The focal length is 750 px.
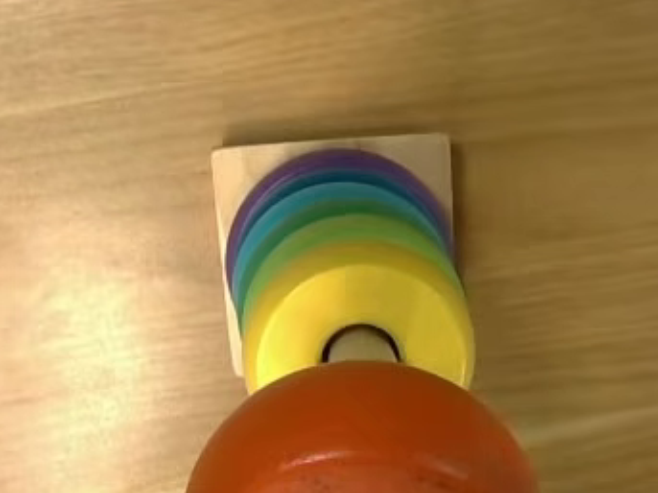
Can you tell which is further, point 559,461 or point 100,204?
point 559,461

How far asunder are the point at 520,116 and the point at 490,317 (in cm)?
7.9

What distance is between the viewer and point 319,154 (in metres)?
0.254

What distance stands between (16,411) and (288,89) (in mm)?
165

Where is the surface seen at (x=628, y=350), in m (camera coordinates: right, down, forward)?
(0.122, 0.042, 0.300)

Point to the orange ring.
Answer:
(365,434)

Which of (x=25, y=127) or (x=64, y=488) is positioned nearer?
(x=25, y=127)

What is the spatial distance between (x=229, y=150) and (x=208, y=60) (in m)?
0.037

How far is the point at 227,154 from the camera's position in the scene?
26.6 centimetres

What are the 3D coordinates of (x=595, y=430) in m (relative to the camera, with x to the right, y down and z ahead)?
(0.111, 0.077, 0.305)

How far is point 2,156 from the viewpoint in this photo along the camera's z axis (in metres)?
0.281

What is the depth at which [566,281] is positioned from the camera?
0.295 metres

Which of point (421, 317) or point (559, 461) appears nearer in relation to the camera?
point (421, 317)

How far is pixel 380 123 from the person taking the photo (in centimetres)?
28.3

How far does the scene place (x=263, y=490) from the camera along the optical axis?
8.1cm

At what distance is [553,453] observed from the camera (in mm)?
306

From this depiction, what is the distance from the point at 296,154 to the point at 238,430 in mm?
185

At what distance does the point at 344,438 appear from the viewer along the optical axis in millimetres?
81
